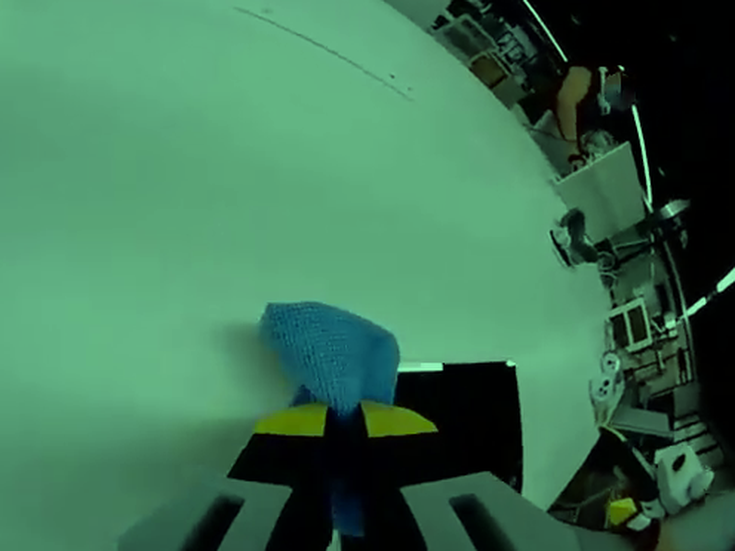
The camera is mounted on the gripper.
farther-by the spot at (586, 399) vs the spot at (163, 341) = 395 millimetres
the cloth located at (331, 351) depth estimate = 123 millimetres
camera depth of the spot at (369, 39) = 432 millimetres
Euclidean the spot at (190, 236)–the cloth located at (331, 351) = 99 millimetres
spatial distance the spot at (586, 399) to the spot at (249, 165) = 729 millimetres
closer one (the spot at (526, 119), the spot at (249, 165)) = the spot at (249, 165)
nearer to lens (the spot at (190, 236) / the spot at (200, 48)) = the spot at (190, 236)
